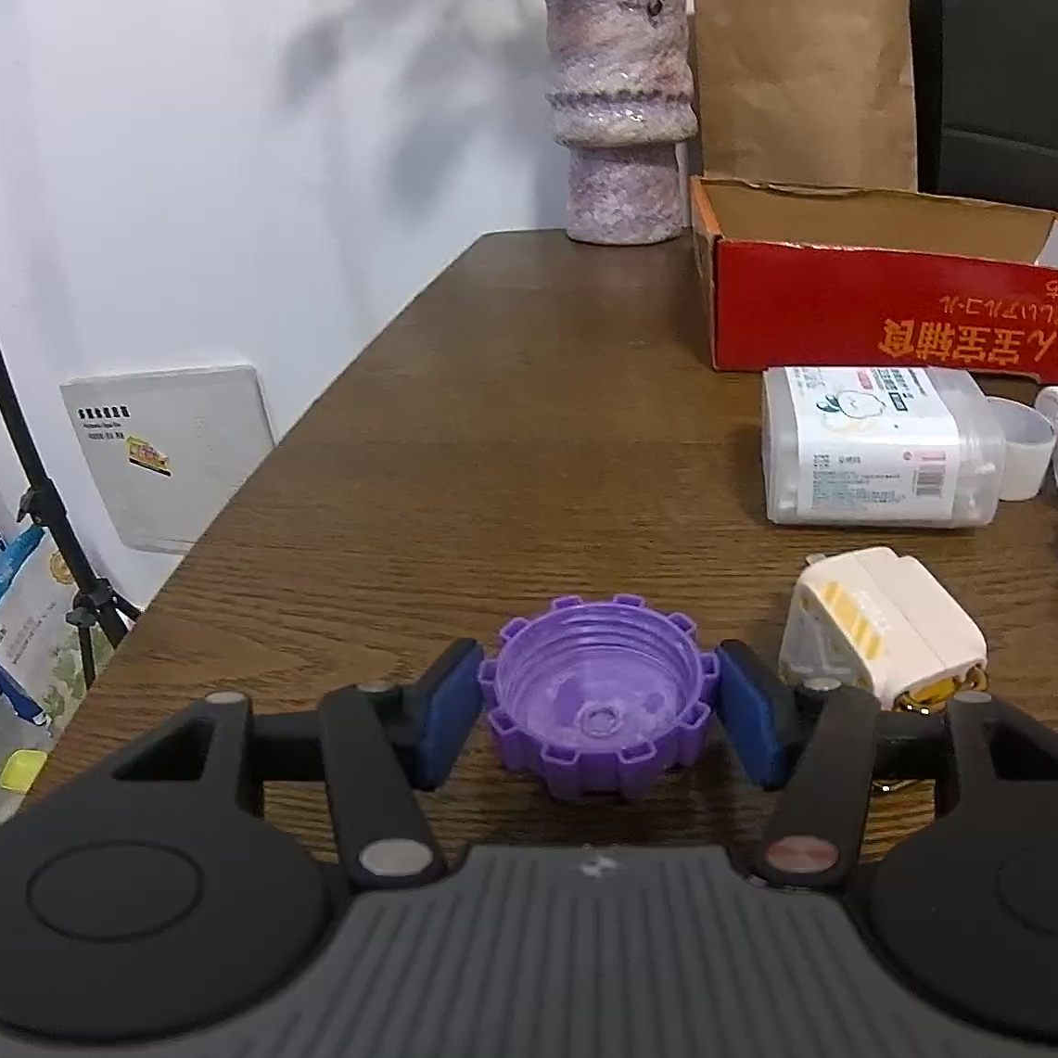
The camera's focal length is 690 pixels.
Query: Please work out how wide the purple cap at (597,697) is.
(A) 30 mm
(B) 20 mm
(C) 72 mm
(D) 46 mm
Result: D
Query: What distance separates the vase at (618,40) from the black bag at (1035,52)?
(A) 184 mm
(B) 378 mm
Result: B
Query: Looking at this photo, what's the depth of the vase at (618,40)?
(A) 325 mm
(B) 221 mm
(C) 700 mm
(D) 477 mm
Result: D
